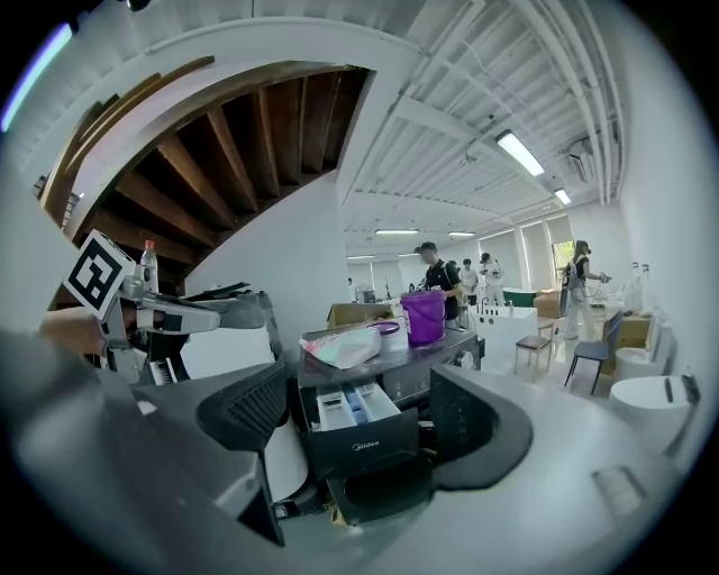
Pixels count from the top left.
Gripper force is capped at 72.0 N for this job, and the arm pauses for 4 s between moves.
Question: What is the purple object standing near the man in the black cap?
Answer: A plastic bucket

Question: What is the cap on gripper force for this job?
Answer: The gripper force is capped at 72.0 N.

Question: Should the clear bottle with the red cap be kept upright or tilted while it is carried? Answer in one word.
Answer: Upright

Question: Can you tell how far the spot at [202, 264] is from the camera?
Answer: 1301 mm.

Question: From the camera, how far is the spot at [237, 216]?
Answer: 1414 mm.

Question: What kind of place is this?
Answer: A large white indoor workspace

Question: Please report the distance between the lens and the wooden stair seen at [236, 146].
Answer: 800 mm.

